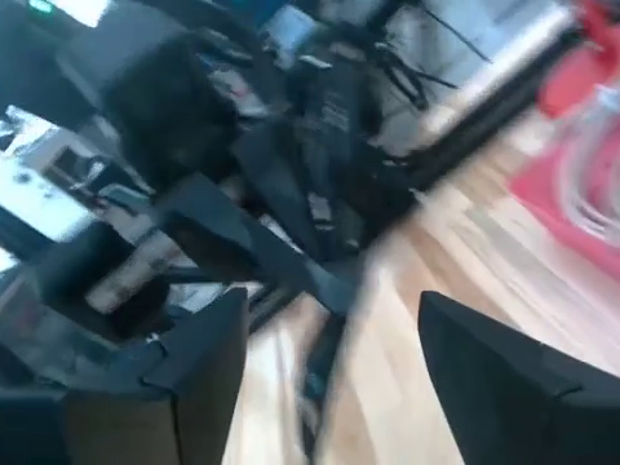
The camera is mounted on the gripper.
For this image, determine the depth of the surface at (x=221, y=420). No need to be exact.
Approximately 8 cm
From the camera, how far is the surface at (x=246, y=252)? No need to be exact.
Approximately 18 cm
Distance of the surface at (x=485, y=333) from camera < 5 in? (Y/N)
Y
